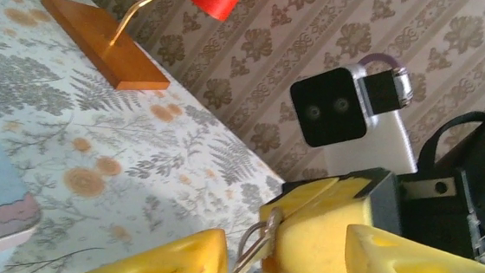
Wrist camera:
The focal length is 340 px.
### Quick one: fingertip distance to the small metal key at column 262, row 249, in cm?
I'd put it at 2.2 centimetres.

